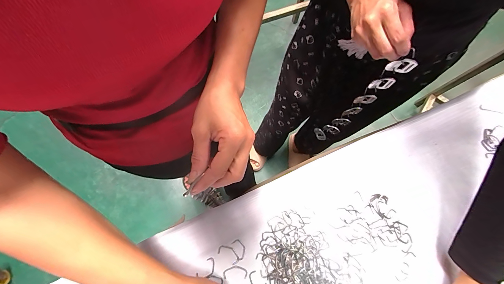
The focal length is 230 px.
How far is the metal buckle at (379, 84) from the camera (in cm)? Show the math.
Opposite edges: (367, 86), (396, 81)
True size: about 4.9 cm
Size in pixels = sqrt((396 - 367)^2 + (86 - 81)^2) = 29 px
Distance from the camera = focal length * true size / size in pixels = 230 * 4.9 / 29 = 38.9 cm
